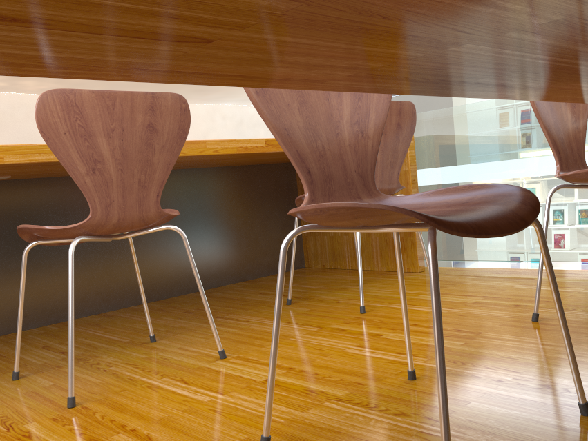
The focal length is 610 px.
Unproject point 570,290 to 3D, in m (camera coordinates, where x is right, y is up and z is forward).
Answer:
(0.91, -0.23, 2.02)

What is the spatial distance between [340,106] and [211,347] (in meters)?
0.88

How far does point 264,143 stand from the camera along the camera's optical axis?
211 centimetres

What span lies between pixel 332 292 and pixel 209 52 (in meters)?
1.94

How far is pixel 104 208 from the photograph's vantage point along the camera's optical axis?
4.70 ft

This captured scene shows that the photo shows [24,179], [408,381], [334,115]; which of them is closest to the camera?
[334,115]

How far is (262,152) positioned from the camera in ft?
6.91

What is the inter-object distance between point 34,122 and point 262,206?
8.80 m

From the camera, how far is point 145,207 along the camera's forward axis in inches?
59.2

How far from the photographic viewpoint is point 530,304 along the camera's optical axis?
1.88 m

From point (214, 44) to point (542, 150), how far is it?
2158 millimetres

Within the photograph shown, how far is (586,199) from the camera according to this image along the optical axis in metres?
2.31

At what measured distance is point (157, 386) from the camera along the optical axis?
56.0 inches

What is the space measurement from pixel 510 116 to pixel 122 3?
232 cm

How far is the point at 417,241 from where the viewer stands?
2.69 meters

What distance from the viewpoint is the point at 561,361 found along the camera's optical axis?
1316mm

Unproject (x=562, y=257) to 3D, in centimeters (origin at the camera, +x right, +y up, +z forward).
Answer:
(105, -15, 240)

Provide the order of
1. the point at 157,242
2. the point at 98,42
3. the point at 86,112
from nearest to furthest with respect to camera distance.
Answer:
the point at 98,42, the point at 86,112, the point at 157,242

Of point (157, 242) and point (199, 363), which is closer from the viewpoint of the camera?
point (199, 363)

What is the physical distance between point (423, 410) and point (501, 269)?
1.59 m

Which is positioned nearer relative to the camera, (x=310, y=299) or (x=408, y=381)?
(x=408, y=381)

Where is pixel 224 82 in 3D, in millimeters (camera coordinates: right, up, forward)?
(-79, 158, 703)

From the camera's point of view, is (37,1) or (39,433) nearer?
(37,1)
